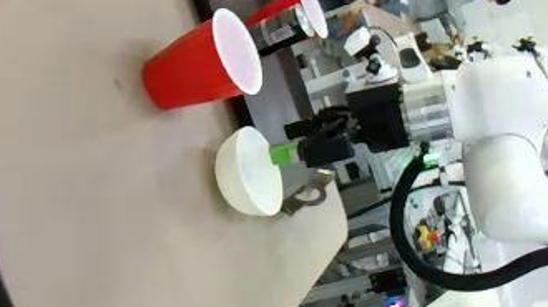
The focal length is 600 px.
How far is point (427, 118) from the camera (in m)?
0.611
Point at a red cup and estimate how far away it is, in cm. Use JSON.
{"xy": [210, 63], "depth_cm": 61.7}
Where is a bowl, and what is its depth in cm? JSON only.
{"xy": [248, 175], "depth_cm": 75.8}
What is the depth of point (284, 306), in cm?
85.4
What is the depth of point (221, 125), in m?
0.820
